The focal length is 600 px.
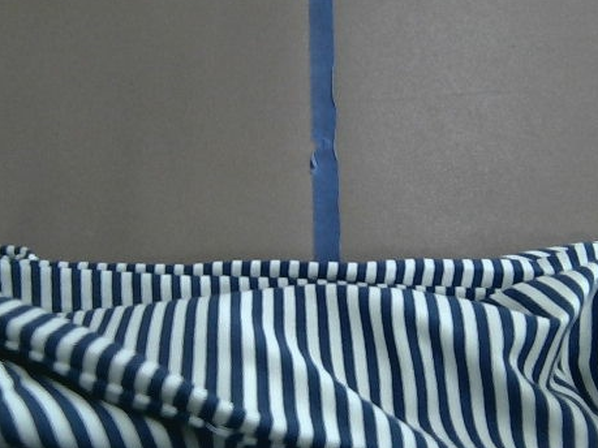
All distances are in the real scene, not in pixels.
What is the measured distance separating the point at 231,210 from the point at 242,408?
3.22 inches

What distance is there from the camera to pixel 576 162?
23.1 cm

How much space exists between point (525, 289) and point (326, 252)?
0.07 meters

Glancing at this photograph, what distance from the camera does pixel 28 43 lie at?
0.788 feet

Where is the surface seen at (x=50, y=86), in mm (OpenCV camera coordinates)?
(-96, -53, 234)

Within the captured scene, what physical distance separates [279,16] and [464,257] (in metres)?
0.12

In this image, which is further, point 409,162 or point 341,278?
point 409,162

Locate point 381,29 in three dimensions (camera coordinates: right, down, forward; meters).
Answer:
(0.033, -0.079, 0.250)

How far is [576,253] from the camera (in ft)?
0.69

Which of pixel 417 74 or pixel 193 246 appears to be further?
pixel 417 74

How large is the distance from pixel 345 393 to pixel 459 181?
99 millimetres

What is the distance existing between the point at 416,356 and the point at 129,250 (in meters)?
0.10

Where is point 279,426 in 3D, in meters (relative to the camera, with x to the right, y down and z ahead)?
(-0.005, 0.053, 0.156)

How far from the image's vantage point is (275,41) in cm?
24.5

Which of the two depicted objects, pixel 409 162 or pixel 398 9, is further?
pixel 398 9

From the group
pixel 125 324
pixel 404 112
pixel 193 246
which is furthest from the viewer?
pixel 404 112

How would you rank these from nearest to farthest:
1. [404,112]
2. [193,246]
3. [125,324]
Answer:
[125,324] < [193,246] < [404,112]

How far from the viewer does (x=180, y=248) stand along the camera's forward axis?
0.21 m

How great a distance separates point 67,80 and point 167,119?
1.69 inches

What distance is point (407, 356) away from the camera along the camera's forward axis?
0.596 feet

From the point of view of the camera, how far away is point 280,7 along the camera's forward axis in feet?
0.82

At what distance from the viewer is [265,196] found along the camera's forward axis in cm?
22.1

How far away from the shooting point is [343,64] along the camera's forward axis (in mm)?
243
